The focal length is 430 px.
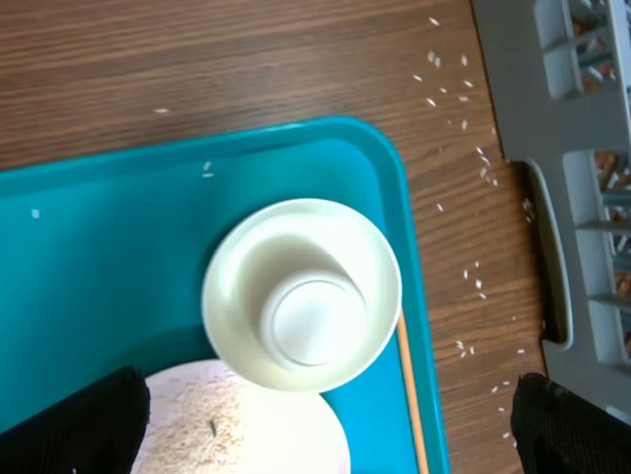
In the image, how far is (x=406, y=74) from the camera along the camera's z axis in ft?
0.984

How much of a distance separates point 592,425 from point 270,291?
161 mm

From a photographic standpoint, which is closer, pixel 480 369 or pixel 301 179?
pixel 301 179

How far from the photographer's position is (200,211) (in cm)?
28.0

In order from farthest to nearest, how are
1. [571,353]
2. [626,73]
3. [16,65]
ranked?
[571,353], [16,65], [626,73]

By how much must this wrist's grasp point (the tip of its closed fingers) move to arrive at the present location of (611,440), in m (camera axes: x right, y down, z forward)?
(0.042, -0.003, -0.033)

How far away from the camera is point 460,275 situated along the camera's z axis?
329 millimetres

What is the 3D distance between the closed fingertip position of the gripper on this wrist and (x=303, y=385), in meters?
0.176

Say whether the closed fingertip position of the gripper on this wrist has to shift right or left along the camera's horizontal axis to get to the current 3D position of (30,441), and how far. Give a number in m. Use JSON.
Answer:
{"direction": "left", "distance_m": 0.044}

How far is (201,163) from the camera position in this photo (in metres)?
0.276

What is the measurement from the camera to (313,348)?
0.214 m

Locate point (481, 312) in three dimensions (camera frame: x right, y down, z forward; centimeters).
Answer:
(13.4, 6.1, 33.7)

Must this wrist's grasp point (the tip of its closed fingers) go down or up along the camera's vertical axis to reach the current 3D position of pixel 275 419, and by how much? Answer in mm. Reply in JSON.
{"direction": "down", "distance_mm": 94}

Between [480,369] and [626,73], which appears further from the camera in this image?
[480,369]

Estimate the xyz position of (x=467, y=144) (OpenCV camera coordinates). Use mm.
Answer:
(114, -70, 316)

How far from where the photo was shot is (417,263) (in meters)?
0.302

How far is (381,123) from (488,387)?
9.12 inches

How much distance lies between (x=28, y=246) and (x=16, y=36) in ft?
0.400

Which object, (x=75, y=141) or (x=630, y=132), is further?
(x=75, y=141)

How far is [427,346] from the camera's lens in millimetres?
313

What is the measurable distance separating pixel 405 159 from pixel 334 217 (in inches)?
3.60

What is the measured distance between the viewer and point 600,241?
0.274 meters

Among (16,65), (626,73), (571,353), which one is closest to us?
(626,73)

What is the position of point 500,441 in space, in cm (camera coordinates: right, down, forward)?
(15.8, 17.5, 35.7)

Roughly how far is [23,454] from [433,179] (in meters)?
0.293

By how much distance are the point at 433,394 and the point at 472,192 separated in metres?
0.156

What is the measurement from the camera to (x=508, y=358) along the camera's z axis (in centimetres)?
34.8
